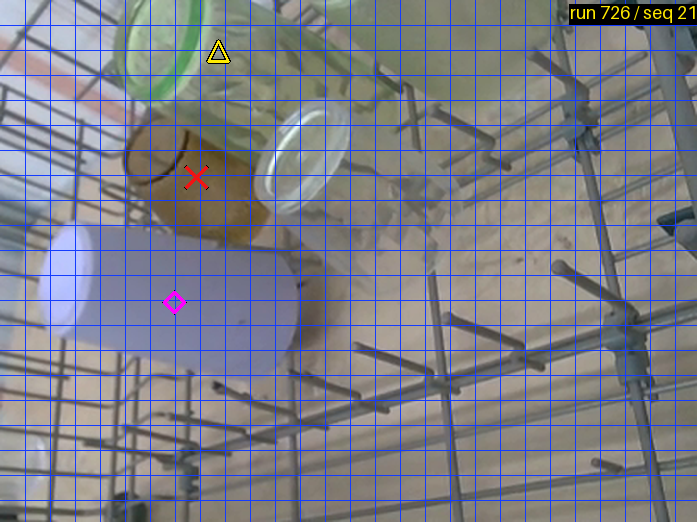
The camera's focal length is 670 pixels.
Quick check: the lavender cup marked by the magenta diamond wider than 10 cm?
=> no
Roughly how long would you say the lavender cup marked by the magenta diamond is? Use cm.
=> 14.5 cm, roughly.
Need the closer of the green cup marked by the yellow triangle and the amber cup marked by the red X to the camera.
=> The green cup is in front.
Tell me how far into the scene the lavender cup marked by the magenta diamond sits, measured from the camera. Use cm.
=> 35.1 cm, roughly.
